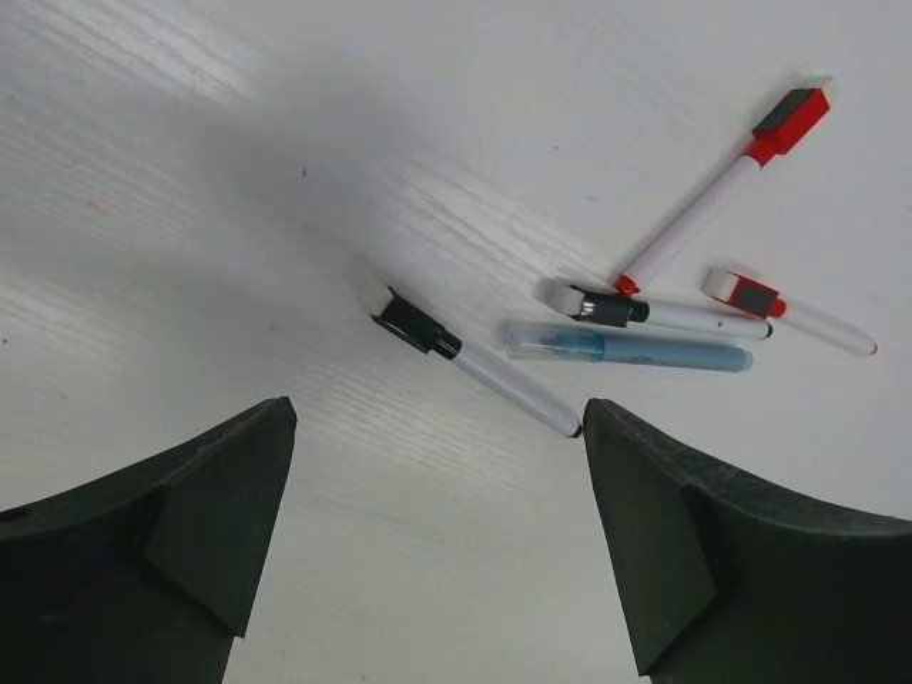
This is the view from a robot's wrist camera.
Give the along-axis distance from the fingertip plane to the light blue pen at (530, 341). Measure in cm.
5.5
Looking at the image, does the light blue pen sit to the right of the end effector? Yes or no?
Yes.
